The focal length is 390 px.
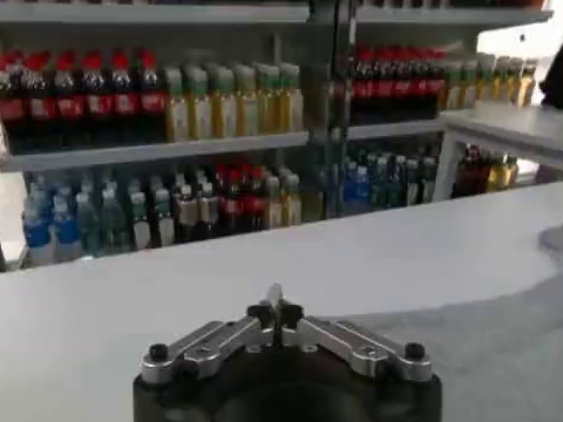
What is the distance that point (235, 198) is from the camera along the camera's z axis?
121.1 centimetres

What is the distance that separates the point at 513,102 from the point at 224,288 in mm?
1602

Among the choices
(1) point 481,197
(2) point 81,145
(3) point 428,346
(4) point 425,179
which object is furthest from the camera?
(4) point 425,179

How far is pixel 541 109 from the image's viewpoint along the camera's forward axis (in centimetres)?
120.5

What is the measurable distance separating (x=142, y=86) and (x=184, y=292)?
33.23 inches

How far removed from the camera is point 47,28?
3.680 ft

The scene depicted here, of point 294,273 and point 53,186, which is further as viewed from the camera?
point 53,186

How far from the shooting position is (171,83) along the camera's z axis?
3.420 feet

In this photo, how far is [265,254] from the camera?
0.40 metres

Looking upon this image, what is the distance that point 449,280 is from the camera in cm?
36.3

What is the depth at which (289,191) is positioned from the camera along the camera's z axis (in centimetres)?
129.1

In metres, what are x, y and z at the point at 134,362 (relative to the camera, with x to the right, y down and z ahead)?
(-0.101, 0.105, 0.258)

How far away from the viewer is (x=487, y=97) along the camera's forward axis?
149.4 centimetres

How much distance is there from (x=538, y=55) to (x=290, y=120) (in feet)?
3.93

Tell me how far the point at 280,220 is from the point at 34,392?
109.3 centimetres

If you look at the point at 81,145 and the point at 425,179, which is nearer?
the point at 81,145

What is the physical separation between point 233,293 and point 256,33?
50.76 inches

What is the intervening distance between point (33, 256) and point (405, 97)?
1.28 meters

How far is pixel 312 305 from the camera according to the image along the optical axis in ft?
1.06

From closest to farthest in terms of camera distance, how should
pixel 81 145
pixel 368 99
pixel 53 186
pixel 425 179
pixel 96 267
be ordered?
pixel 96 267
pixel 81 145
pixel 53 186
pixel 368 99
pixel 425 179

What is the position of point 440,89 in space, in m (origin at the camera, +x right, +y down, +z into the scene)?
(0.551, -0.424, 1.398)

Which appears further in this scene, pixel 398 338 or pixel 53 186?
pixel 53 186

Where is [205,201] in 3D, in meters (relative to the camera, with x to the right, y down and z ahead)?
(-0.232, -0.030, 1.167)
